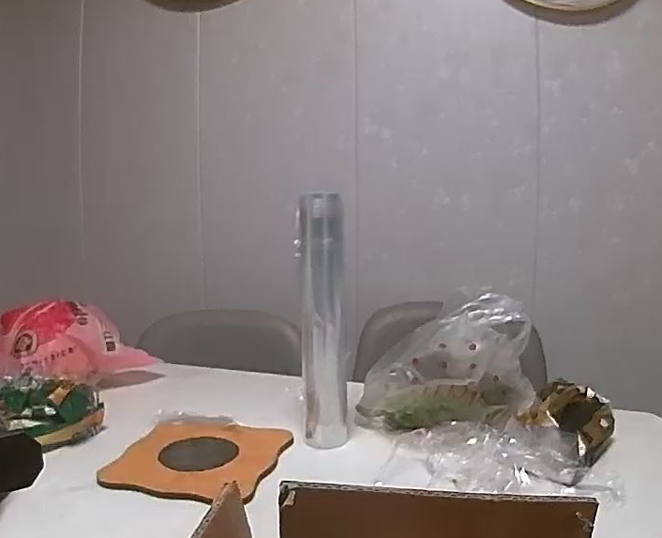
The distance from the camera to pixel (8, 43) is 61 in.
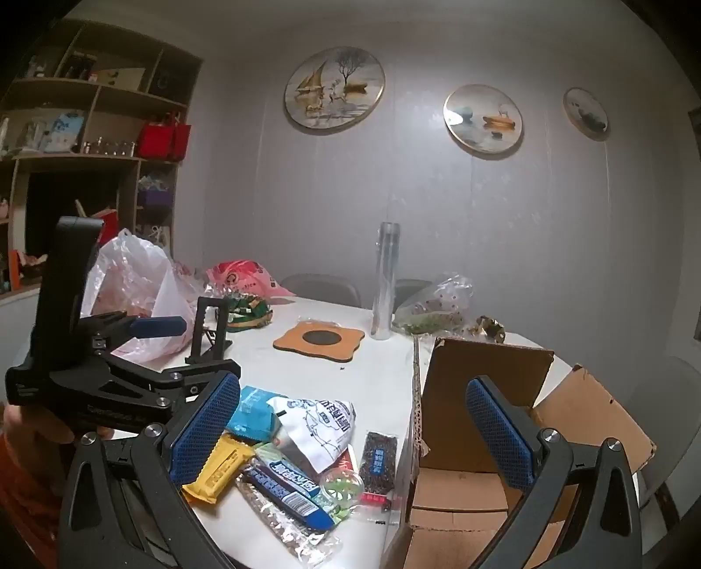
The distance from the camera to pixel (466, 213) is 45 in.
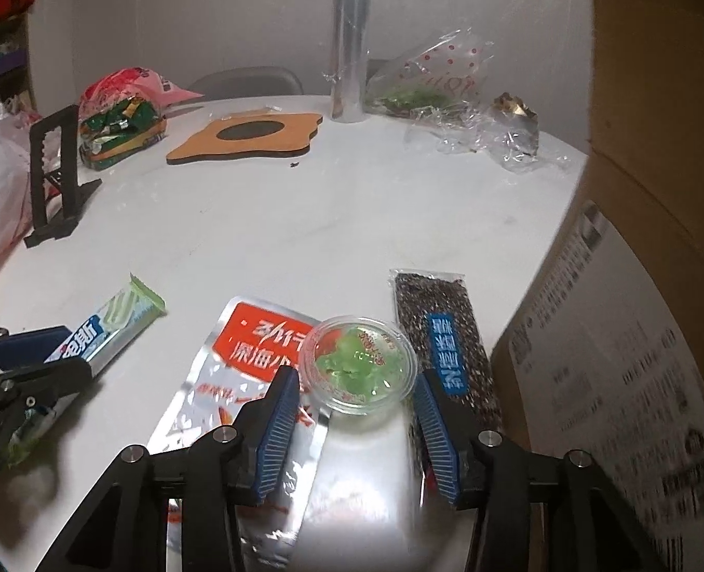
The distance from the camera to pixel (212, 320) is 6 in.
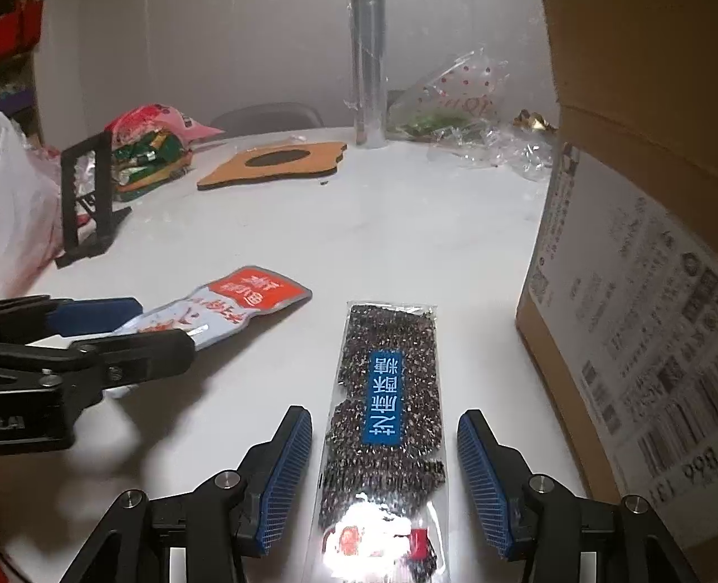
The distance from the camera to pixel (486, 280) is 8 in.
